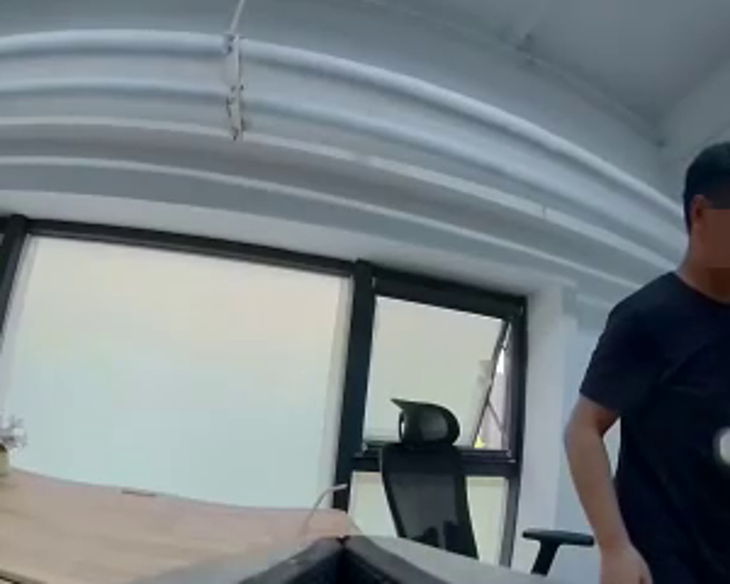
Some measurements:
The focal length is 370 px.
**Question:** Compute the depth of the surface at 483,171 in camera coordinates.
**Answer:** Roughly 1.38 m from the viewpoint.

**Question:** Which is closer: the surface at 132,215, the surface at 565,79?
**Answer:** That's the surface at 132,215.

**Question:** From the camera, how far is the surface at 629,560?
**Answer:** Depth: 0.47 m.

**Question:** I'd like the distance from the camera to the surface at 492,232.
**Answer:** Estimated at 1.68 m.

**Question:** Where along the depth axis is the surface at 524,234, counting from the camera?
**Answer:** Its depth is about 1.73 m.

